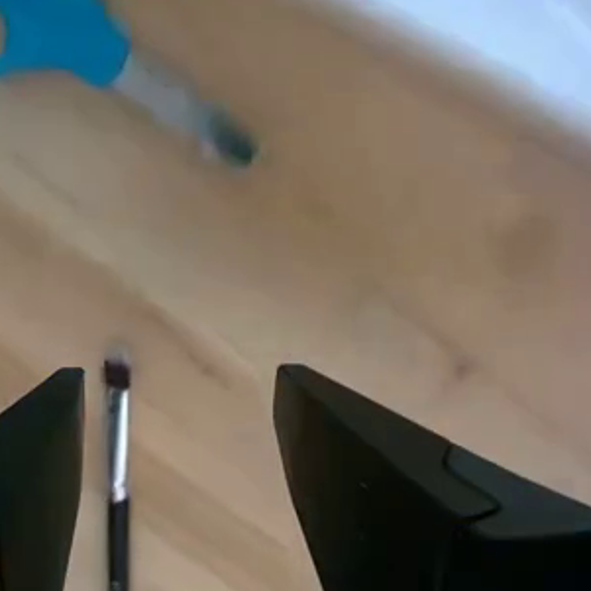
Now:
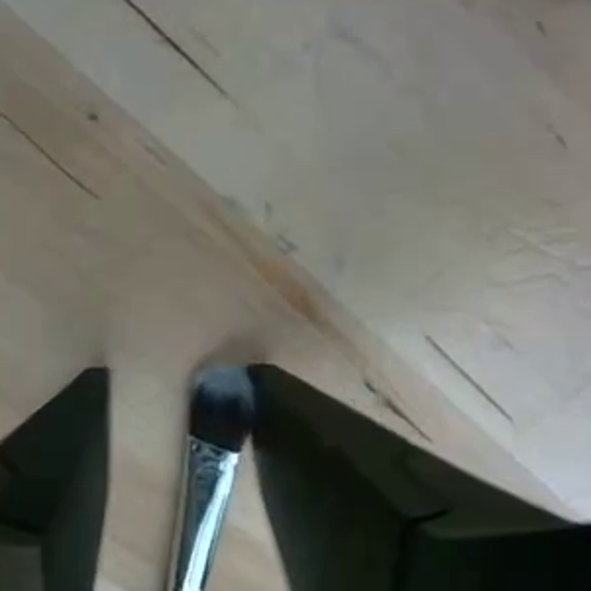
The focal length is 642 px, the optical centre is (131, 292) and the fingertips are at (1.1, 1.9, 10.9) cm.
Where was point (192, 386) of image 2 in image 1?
[101, 359]
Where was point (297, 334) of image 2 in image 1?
[145, 329]
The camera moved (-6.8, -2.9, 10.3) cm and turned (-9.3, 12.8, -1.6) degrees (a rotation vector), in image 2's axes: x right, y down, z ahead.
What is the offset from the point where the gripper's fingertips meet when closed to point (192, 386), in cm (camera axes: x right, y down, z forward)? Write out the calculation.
In image 1: (101, 359)
Lens distortion: small
Corrected for the turn = (101, 359) rotated by (9.3, -12.8, 1.6) degrees = (-47, 252)
Parallax in x = -47 − 192 = -239 px
Pixels from centre = -47 − 131 = -178 px
Depth = (focal length × move right − pixels from centre × move ahead) ÷ parallax = (642 × (-6.8) − (-178) × 10.3) ÷ (-239) = (-4365.6 − (-1833.4)) ÷ (-239) = -2532.2 ÷ (-239) = 10.6 cm
Right of the camera = (x − centre x) × depth ÷ focal length = (192 − 131) × 10.6 ÷ 642 = 1.0 cm
Down from the camera = (y − centre y) × depth ÷ focal length = (386 − 292) × 10.6 ÷ 642 = 1.6 cm
From the fingertips = (right, down, depth) − fingertips = (1.0, 1.6, 10.6) − (1.1, 1.9, 10.9) = (-0.1, -0.3, -0.3) cm
Would closing now pinch that exact spot? yes
